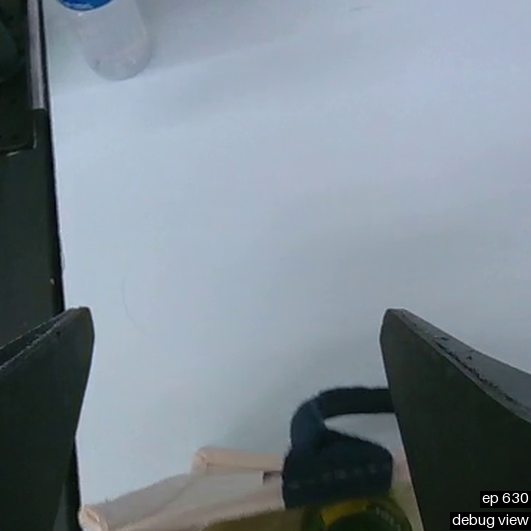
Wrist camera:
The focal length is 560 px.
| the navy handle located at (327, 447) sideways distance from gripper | 3.0 cm right |
